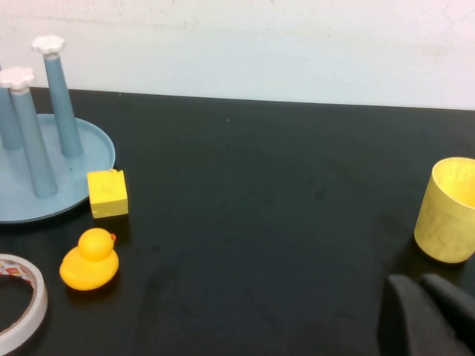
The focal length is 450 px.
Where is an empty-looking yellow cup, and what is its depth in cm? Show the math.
Pixel: (449, 210)
Edge pixels: (444, 159), (444, 262)
Apparent size = 262 - 159 = 103 px
Physical size ≈ 8.5 cm
Distance = focal length * physical size / apparent size = 450 * 8.5 / 103 = 37.1 cm
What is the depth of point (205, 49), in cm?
49.0
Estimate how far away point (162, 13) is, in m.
0.465
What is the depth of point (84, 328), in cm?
30.1
